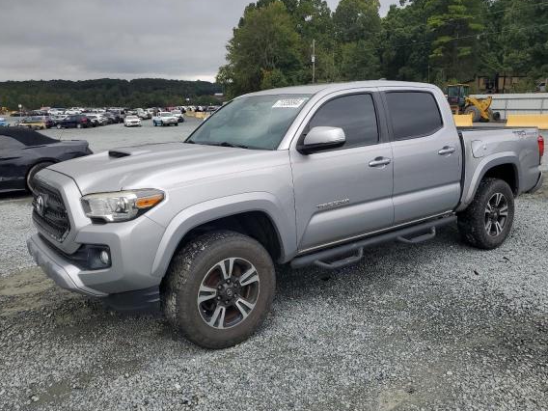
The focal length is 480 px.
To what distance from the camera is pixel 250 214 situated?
3568 mm

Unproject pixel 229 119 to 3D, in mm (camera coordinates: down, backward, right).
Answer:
(-827, -4564, -428)

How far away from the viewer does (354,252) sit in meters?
4.16

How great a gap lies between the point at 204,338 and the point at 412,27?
59415mm

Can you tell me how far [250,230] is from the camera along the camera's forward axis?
3709 millimetres

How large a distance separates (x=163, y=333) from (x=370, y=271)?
2151 mm

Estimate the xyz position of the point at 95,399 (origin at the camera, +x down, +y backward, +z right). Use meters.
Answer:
(1.16, -2.88, -1.07)

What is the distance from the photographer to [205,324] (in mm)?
3232

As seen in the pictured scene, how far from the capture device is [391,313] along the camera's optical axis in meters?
3.83

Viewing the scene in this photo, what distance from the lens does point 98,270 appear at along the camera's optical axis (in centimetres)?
298

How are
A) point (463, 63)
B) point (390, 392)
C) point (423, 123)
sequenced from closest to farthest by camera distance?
1. point (390, 392)
2. point (423, 123)
3. point (463, 63)

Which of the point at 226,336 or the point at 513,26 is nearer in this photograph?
the point at 226,336

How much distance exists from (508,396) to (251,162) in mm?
2199

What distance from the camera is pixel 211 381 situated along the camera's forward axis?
3.01 metres

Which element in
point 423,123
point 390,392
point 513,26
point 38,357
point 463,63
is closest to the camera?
point 390,392

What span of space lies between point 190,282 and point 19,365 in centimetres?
133

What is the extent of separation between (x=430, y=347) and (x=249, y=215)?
1.60 meters

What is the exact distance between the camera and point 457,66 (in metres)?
51.3

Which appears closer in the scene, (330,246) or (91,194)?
(91,194)

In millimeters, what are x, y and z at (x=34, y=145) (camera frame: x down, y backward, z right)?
(-1196, -9562, -4746)

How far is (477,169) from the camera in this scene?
4.91 m

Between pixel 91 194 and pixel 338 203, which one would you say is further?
pixel 338 203

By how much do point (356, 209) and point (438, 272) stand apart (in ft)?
4.44
